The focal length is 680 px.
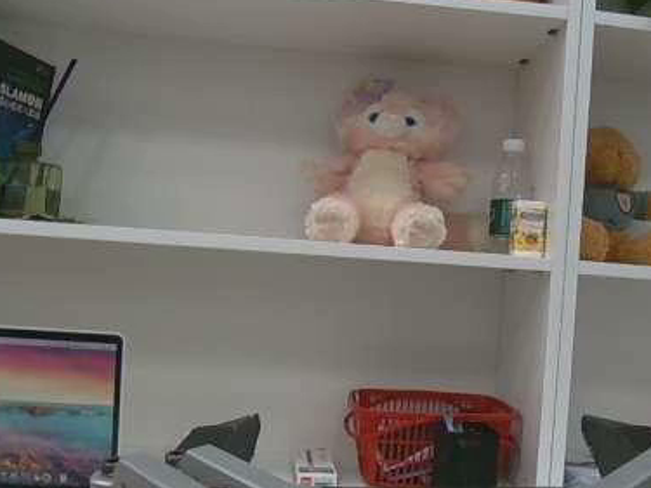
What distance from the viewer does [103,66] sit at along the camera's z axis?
1141mm

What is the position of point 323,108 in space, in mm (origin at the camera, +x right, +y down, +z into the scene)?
(-1, -224, 1144)

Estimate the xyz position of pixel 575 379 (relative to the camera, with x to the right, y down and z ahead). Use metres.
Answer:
(0.433, 0.235, 1.133)

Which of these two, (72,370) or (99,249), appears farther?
(99,249)

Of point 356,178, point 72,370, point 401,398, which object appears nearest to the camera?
point 72,370

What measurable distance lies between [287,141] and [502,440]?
1.918ft

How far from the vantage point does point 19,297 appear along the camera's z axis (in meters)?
1.13

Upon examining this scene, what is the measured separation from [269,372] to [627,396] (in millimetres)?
621

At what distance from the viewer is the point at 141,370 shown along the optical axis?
112.5 centimetres

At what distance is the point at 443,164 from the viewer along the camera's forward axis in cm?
102.1

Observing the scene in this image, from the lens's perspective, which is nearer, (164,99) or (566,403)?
(566,403)

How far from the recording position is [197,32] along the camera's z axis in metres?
1.10

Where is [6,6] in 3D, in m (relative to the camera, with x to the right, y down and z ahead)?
(-0.473, -0.354, 1.069)

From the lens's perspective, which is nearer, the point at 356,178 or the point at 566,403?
the point at 566,403

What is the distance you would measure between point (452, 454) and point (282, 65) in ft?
2.22

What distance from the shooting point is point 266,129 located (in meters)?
1.14

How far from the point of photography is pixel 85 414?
2.737 feet

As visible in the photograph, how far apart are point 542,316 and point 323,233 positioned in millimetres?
327

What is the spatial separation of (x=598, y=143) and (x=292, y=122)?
49.7 cm

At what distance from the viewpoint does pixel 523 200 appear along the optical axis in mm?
1000

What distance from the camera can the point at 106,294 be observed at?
1130 millimetres

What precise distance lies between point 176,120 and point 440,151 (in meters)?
0.43

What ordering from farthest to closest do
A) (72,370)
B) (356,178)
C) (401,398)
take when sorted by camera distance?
(401,398), (356,178), (72,370)
